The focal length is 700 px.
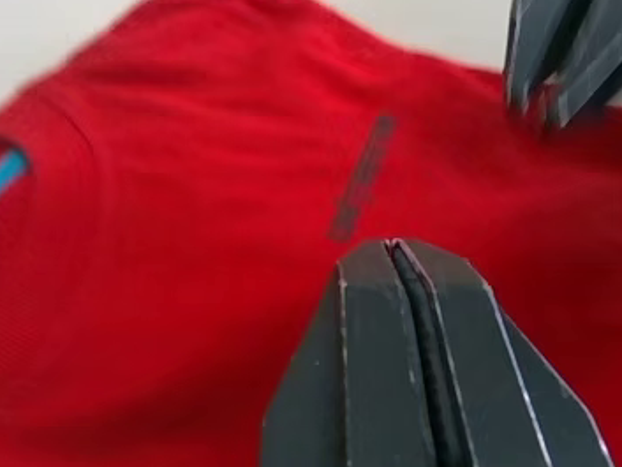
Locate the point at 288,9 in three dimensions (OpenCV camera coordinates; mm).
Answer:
(-8, -81, 247)

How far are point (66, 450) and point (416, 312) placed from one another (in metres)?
0.08

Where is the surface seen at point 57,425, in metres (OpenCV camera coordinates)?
(-0.047, 0.035, 0.129)

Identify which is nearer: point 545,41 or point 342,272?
point 342,272

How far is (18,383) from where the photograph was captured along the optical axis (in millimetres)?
139

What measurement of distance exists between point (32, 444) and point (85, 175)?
77 millimetres

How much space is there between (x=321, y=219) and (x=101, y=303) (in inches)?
2.14

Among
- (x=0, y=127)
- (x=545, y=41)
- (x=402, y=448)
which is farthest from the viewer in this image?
(x=0, y=127)

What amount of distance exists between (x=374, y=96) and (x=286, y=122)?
0.03 metres

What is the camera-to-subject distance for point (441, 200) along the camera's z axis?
0.551ft

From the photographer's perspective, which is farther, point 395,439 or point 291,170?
point 291,170

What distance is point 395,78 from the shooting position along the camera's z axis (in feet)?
0.70

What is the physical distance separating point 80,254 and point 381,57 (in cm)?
11.6

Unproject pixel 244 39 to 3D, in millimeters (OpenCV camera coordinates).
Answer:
(-23, -66, 235)

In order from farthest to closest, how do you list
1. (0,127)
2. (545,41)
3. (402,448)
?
1. (0,127)
2. (545,41)
3. (402,448)

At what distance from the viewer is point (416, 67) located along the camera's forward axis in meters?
0.22

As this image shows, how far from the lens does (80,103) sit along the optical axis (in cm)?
20.7

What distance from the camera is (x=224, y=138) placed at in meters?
0.20

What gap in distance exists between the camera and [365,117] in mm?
201

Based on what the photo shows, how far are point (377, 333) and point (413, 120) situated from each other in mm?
135

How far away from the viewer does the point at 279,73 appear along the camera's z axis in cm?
22.0

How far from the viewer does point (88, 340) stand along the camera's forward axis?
0.474ft

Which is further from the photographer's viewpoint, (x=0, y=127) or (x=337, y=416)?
(x=0, y=127)
